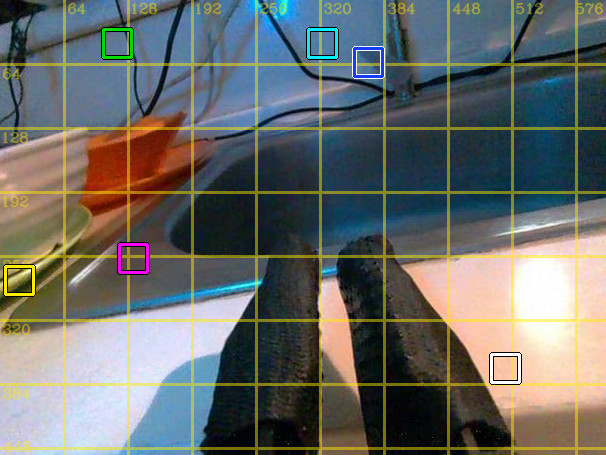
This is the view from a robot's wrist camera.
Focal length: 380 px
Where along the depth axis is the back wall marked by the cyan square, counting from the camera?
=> 518 mm
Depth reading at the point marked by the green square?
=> 547 mm
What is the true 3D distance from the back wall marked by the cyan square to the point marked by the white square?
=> 508 mm
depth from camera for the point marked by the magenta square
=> 220 mm
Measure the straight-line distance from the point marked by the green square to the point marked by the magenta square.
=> 463 mm
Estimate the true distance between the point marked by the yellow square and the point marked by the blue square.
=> 430 mm
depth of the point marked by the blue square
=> 478 mm
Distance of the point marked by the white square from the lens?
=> 95 mm
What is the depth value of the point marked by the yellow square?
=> 212 mm
